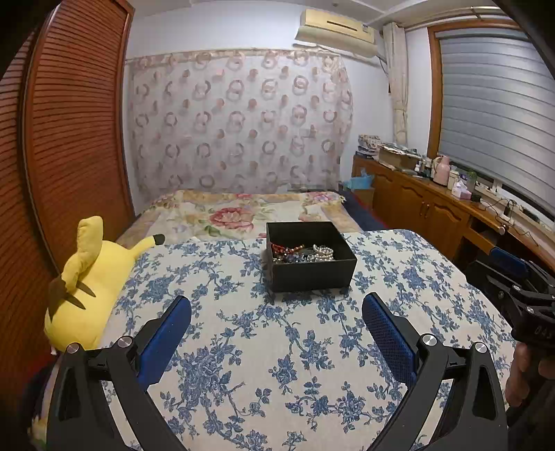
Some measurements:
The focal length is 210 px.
At what distance from the camera does the floral-clothed desk near (243, 347) appear (m)? Answer in JSON.
=> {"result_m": 0.23}
Please estimate how far the spot at (300, 156) lies from the spot at (268, 378). Measure in m. Answer in JSON.
=> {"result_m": 2.15}
What depth does the camera see the spot at (209, 177) at (m)? Answer in JSON.
=> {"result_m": 2.03}
Under 0.12 m from the camera, the spot at (268, 378)? Answer in JSON.
=> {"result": false}
does the camera sit more than 4.2 m from the spot at (307, 98)
Answer in JSON.
=> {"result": false}
Let me know whether the spot at (300, 156) is farther from the camera than 0.9 m. Answer in JSON.
=> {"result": true}
